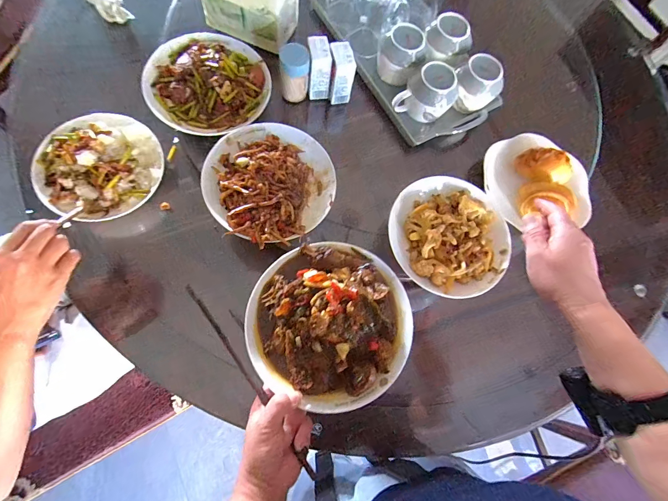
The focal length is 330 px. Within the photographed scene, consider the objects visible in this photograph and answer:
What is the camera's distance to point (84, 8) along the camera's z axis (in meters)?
0.660

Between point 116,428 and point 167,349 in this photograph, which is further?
point 116,428

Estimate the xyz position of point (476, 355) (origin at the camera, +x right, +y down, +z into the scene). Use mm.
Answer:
(298, 219, 681)

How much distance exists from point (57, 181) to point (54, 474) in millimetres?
626

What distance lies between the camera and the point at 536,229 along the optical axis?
0.379 meters

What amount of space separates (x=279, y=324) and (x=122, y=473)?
1.122m

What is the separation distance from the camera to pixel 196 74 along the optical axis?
1.741 ft

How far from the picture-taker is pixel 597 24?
934 millimetres

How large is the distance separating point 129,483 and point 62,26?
50.60 inches

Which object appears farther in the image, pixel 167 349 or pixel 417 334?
pixel 417 334

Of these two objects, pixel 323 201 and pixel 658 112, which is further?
pixel 658 112

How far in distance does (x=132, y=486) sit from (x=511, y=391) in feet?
3.955

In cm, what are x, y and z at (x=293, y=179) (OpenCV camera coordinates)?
(-6.4, -11.1, 51.2)

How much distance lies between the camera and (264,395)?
15.07 inches

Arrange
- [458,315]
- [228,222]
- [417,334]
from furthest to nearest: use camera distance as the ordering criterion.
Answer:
[417,334]
[458,315]
[228,222]

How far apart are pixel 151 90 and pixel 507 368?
0.795 m

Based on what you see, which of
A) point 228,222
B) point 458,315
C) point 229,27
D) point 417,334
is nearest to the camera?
point 228,222

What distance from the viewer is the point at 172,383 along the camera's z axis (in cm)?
54.1

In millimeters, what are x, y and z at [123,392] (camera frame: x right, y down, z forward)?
(-473, 320, 731)

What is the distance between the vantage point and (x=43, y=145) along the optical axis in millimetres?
533

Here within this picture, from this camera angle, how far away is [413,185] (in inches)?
20.85

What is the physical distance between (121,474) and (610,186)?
1.743m

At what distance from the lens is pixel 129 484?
1065 millimetres
